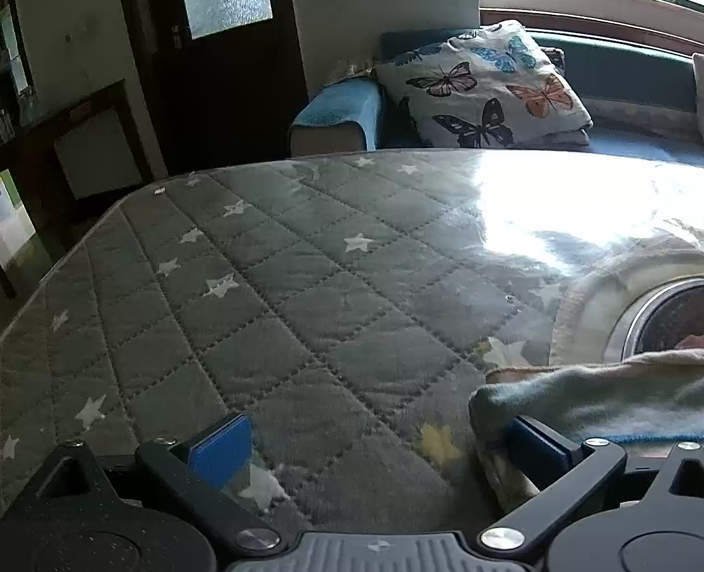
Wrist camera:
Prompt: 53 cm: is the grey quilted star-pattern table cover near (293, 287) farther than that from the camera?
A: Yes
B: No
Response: B

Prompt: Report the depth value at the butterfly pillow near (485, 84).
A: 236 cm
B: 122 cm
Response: B

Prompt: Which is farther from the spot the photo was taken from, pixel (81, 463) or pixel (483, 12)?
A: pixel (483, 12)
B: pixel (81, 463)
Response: A

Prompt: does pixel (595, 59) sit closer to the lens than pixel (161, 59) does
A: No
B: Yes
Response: B

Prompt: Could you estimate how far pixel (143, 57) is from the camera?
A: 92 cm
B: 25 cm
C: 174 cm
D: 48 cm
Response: C

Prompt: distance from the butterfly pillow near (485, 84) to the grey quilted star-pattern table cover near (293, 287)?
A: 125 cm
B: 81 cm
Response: A

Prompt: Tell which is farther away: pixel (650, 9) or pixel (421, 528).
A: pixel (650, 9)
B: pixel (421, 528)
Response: A

